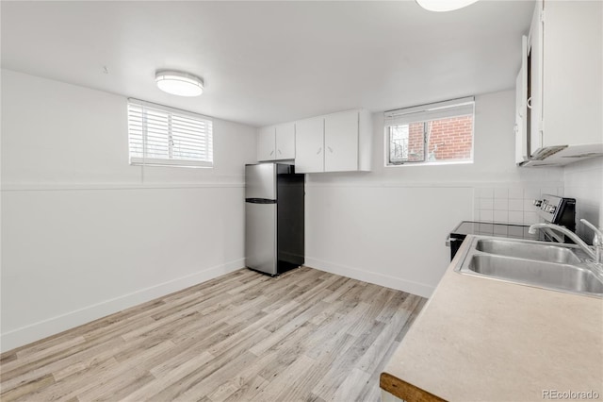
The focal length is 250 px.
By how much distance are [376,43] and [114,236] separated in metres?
2.94

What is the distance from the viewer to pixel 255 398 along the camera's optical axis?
1574 mm

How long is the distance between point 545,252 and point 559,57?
1151 millimetres

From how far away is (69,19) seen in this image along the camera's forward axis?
4.67ft

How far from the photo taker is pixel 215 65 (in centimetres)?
197

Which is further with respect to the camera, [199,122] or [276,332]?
[199,122]

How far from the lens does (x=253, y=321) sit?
2.45m

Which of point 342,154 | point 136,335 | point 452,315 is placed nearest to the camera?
point 452,315

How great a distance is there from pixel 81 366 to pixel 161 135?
2.28m

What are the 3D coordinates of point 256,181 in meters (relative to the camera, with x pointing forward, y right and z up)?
(3.68, -0.65, 0.28)

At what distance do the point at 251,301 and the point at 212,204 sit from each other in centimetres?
144

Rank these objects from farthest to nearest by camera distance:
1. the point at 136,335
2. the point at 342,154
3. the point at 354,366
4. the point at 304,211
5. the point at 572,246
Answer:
the point at 304,211 > the point at 342,154 > the point at 136,335 > the point at 354,366 > the point at 572,246

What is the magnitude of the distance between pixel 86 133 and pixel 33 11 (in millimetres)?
1298

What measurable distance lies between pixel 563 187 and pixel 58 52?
413 centimetres

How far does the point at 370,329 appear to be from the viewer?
2.31 m

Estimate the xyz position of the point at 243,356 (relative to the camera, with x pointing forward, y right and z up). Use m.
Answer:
(1.97, -0.45, -1.20)

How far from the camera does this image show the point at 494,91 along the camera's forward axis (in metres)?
2.51

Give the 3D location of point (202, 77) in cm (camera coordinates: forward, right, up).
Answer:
(219, -85, 106)

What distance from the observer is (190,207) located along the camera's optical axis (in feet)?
10.8

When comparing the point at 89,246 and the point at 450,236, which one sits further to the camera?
the point at 89,246

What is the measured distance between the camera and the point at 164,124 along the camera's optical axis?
3020 mm

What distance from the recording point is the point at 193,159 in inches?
130

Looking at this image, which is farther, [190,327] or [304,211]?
[304,211]
